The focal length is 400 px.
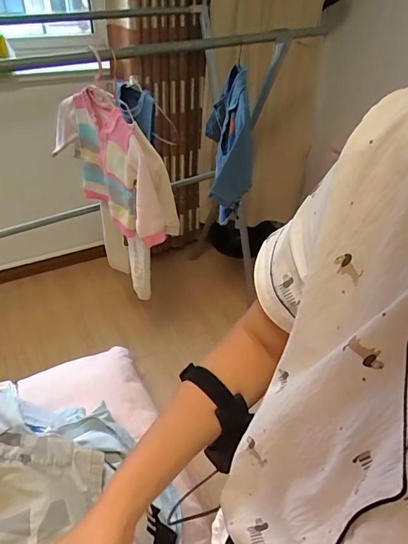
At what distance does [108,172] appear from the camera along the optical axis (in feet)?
3.48

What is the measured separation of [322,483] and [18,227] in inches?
47.85

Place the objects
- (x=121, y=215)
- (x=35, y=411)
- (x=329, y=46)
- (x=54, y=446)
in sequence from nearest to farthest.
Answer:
(x=54, y=446)
(x=35, y=411)
(x=121, y=215)
(x=329, y=46)

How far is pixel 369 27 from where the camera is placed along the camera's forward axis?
5.156ft

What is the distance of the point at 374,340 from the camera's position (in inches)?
10.20

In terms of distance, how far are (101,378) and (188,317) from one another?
3.364ft

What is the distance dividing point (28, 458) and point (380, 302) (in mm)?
662

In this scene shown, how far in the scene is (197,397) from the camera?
0.41 metres

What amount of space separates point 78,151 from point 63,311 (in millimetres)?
1018

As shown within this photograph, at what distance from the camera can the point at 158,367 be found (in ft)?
6.16

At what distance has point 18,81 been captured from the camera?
1.58 m

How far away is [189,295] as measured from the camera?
2173mm

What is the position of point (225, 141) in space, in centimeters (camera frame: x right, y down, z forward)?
(6.5, -38.7, 118.9)

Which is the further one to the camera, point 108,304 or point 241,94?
point 108,304

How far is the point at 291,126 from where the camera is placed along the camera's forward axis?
1832 millimetres

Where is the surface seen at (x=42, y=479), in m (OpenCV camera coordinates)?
(-0.259, 0.332, 0.640)

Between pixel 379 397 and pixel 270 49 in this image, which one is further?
pixel 270 49

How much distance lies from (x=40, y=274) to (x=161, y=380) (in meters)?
0.86

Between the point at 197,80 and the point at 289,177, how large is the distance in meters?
0.64

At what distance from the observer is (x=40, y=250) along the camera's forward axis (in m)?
2.03

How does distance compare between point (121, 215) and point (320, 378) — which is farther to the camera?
point (121, 215)

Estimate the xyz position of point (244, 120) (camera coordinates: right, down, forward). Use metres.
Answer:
(0.108, -0.402, 1.060)

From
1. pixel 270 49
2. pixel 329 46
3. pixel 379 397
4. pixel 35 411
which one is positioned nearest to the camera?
pixel 379 397
